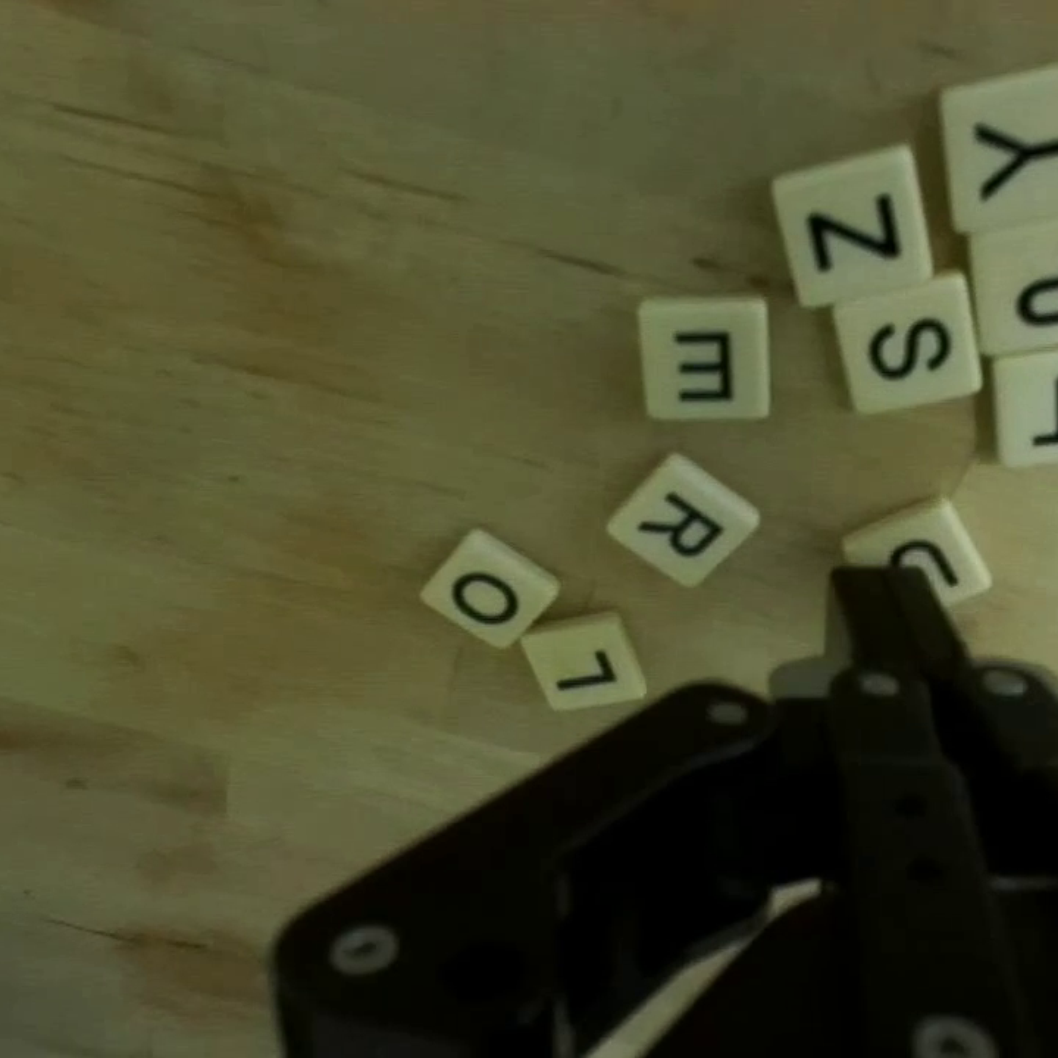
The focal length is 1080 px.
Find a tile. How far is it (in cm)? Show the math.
Pixel: (850, 207)
Edge pixels: (785, 245), (923, 210)
Size in pixels = sqrt((923 - 785)^2 + (245 - 210)^2) = 142 px
Real size ≈ 1.9 cm
Distance from the camera = focal length * real size / size in pixels = 1080 * 1.9 / 142 = 14.5 cm
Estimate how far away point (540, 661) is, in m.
0.196
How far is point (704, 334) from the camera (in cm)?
15.7
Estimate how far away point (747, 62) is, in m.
0.140
